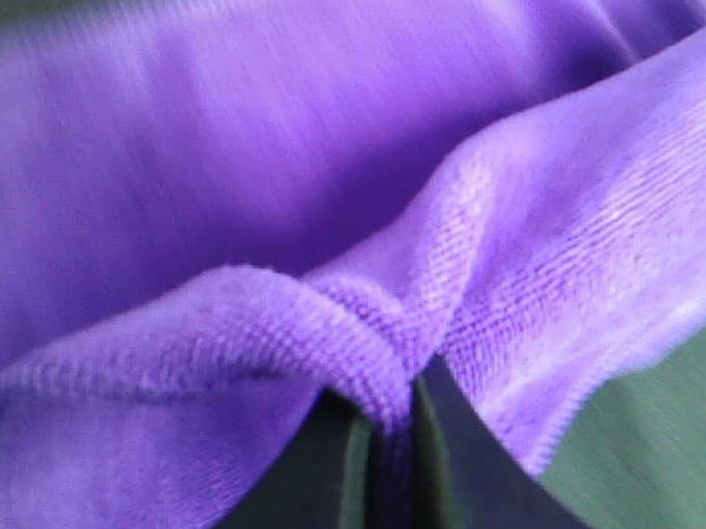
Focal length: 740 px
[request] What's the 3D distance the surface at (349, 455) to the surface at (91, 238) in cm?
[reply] 10.5cm.
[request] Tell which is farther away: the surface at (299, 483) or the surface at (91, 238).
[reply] The surface at (91, 238).
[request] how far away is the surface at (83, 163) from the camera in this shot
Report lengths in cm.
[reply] 17.1cm.
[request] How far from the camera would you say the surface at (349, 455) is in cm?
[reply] 8.7cm.
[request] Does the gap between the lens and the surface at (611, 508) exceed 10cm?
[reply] Yes.
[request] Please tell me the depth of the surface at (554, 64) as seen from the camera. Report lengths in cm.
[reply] 21.4cm.
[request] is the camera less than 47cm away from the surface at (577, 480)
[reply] Yes.
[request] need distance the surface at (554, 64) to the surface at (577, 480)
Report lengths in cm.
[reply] 11.9cm.
